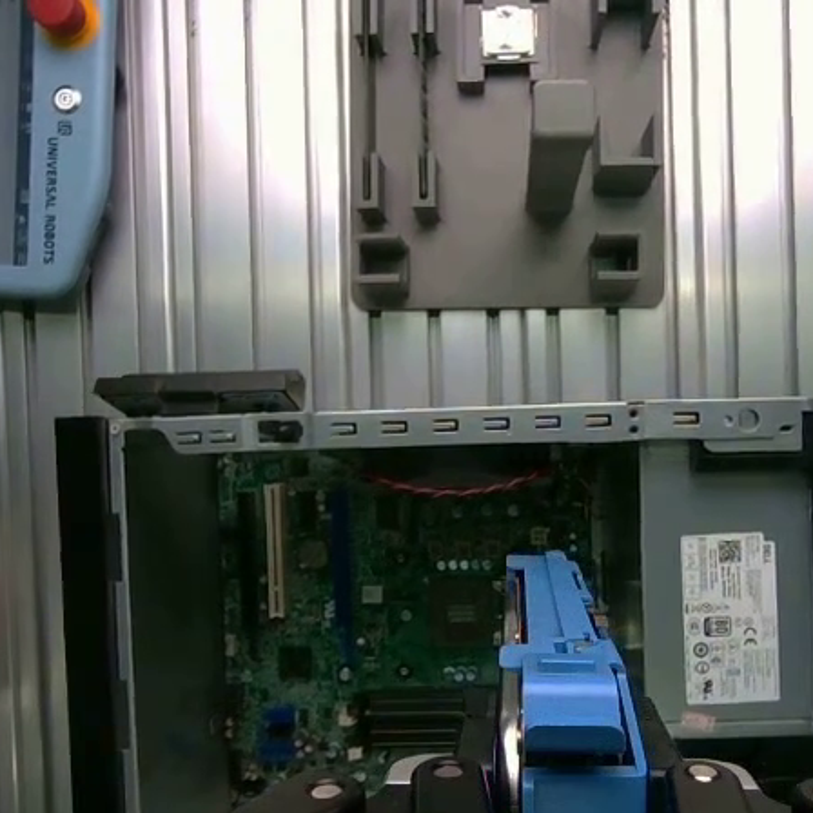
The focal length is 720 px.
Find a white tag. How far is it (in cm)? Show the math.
Pixel: (730, 570)
Edges: (727, 534), (733, 702)
Apparent size = sqrt((733 - 727)**2 + (702 - 534)**2) = 168 px
True size ~ 7.7 cm
Depth = focal length * true size / apparent size = 720 * 7.7 / 168 = 33.0 cm
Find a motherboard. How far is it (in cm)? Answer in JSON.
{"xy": [363, 576], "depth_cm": 46.8}
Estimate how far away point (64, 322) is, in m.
0.49
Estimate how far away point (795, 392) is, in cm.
47.9
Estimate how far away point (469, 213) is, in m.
0.47
